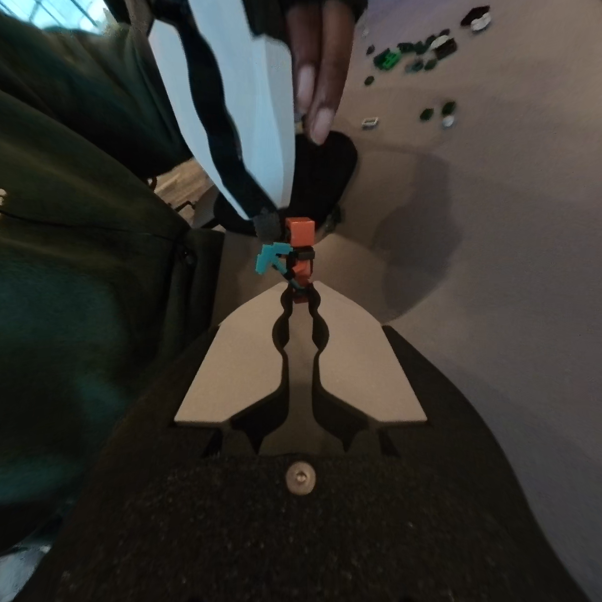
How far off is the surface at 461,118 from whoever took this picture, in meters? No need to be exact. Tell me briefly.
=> The surface at 461,118 lies at roughly 0.20 meters from the camera.
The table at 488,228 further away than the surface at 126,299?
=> No.
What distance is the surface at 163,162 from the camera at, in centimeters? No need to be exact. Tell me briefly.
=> From where the picture was taken, the surface at 163,162 is about 33 centimeters away.
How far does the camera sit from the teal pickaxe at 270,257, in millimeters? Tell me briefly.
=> The teal pickaxe at 270,257 appears at a camera distance of 116 millimeters.
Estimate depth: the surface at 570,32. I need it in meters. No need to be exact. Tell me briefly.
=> Seen from the camera, the surface at 570,32 lies at a depth of 0.18 meters.
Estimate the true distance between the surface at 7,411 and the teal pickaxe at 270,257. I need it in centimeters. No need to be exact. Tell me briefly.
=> The distance separating the surface at 7,411 and the teal pickaxe at 270,257 is roughly 19 centimeters.
